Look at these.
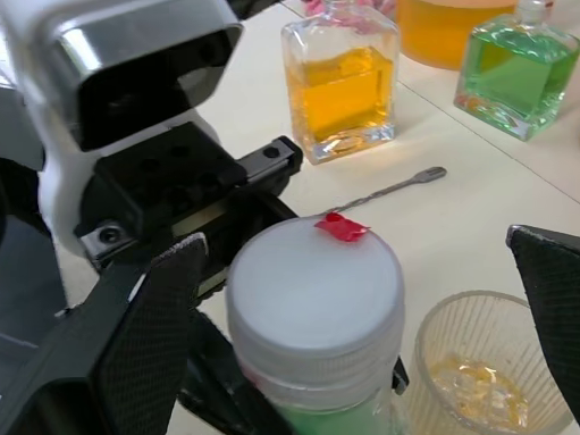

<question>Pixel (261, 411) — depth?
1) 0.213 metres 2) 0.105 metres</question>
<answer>2) 0.105 metres</answer>
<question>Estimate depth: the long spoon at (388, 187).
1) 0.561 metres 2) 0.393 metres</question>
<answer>2) 0.393 metres</answer>
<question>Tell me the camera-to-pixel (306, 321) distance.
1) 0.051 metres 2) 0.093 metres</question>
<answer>2) 0.093 metres</answer>
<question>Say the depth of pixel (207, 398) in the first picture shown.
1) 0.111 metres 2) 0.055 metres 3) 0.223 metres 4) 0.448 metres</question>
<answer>1) 0.111 metres</answer>
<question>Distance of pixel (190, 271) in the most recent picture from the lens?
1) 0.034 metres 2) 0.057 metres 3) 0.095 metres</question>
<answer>3) 0.095 metres</answer>
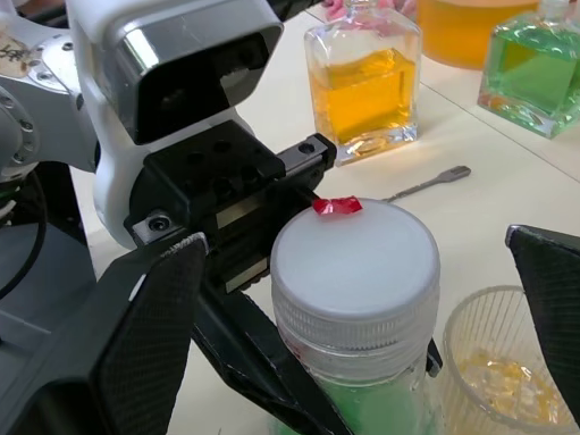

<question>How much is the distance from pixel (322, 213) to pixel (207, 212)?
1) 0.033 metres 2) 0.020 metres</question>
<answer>1) 0.033 metres</answer>
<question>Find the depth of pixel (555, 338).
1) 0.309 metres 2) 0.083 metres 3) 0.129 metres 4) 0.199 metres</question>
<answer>2) 0.083 metres</answer>
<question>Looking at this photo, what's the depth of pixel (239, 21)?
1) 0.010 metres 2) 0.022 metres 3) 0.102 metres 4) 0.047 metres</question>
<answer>3) 0.102 metres</answer>
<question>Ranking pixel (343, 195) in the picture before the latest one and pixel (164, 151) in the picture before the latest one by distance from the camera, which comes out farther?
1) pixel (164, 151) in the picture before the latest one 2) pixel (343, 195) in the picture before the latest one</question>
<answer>2) pixel (343, 195) in the picture before the latest one</answer>
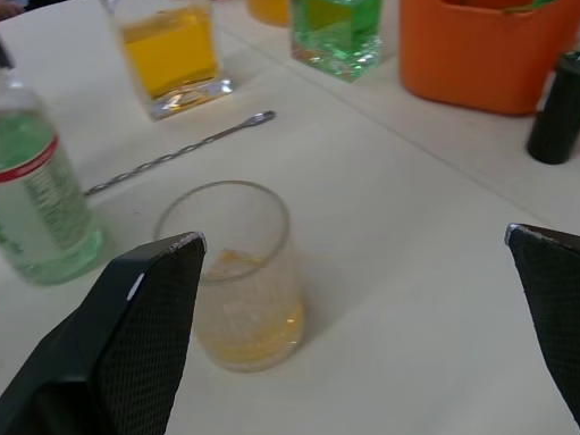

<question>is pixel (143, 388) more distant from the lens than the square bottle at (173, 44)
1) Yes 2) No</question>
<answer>2) No</answer>
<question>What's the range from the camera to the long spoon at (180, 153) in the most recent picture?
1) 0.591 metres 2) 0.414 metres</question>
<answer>2) 0.414 metres</answer>
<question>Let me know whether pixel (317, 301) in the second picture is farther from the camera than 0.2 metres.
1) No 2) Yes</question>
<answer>1) No</answer>
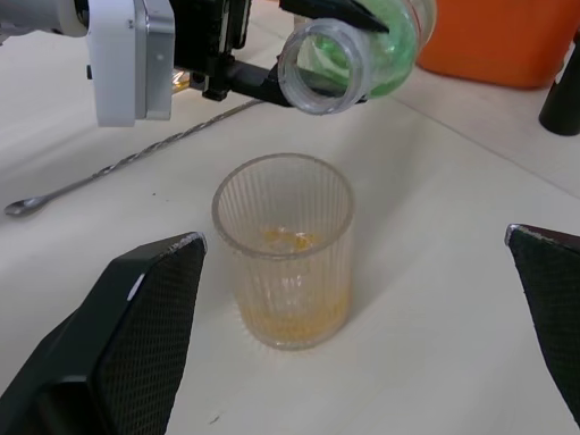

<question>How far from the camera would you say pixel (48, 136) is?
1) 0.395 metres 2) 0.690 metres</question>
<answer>1) 0.395 metres</answer>
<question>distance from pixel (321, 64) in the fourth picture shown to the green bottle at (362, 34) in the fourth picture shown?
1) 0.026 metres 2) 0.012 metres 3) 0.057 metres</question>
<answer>1) 0.026 metres</answer>
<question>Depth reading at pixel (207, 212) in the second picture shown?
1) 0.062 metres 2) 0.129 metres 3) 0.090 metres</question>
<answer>2) 0.129 metres</answer>
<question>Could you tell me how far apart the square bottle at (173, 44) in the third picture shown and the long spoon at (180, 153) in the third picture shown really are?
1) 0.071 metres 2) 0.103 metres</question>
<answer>2) 0.103 metres</answer>
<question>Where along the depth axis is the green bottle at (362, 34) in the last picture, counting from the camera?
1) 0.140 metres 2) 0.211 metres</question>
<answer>2) 0.211 metres</answer>
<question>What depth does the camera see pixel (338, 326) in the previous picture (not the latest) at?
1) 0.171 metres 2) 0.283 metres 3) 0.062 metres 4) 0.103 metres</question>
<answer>2) 0.283 metres</answer>
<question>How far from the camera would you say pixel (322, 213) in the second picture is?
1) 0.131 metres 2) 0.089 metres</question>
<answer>1) 0.131 metres</answer>
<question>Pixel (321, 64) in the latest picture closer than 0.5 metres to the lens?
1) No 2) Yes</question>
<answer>2) Yes</answer>
